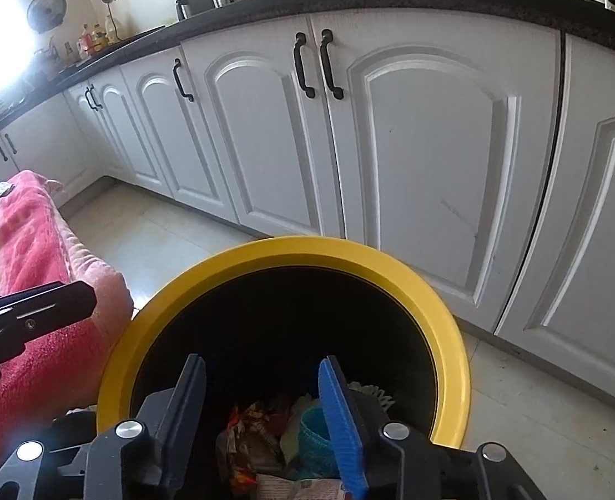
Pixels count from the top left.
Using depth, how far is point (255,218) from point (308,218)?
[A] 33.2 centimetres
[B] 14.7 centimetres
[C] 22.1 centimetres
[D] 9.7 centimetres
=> [C]
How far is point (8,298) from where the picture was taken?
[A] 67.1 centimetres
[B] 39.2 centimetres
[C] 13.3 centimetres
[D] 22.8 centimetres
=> [C]
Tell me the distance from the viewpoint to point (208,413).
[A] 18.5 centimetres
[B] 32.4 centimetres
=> [B]
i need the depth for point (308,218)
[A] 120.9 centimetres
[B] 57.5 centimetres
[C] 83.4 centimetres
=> [C]
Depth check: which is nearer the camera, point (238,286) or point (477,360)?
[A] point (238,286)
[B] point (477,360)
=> [A]
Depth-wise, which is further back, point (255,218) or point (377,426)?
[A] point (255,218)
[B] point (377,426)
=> [A]
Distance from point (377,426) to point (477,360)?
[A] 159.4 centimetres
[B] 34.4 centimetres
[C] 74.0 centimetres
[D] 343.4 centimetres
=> [C]
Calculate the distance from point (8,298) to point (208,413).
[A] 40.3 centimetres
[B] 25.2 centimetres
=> [B]
